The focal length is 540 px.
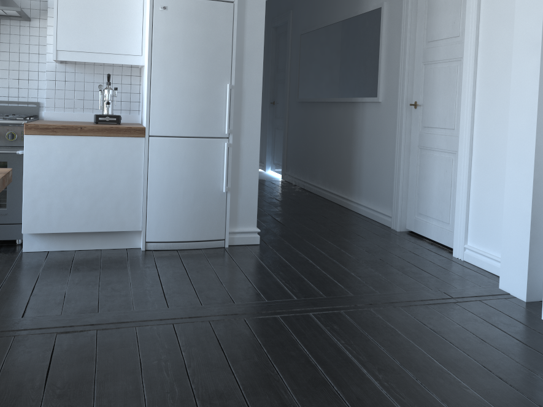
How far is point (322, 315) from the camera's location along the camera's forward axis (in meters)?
2.86

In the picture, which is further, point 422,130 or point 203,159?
point 422,130

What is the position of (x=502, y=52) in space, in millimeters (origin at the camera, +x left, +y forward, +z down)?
(-1544, 3511, -1006)

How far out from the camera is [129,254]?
3803mm

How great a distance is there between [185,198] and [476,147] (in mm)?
2106

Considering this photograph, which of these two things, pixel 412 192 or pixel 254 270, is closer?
pixel 254 270

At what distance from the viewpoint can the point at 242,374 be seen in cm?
223

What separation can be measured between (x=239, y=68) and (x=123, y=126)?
0.95 meters

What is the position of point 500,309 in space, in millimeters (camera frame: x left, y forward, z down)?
(-1248, 3053, 573)

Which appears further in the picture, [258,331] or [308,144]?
[308,144]

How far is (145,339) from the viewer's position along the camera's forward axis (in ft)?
8.22

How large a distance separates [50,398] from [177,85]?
7.55 feet

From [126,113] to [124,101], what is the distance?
0.10m

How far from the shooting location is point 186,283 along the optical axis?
3264mm

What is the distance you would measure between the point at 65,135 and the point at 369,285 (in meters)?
2.21

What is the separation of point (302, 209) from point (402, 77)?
1.76 metres

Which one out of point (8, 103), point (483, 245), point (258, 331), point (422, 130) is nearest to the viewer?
point (258, 331)

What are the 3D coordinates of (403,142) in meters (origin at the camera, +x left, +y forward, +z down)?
(-1.16, 4.73, -0.54)

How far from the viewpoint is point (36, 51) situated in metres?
4.22

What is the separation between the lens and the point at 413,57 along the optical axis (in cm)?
461

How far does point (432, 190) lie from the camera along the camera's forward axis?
4459 mm

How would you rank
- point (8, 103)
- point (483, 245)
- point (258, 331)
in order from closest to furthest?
1. point (258, 331)
2. point (483, 245)
3. point (8, 103)

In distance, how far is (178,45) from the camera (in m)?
3.70
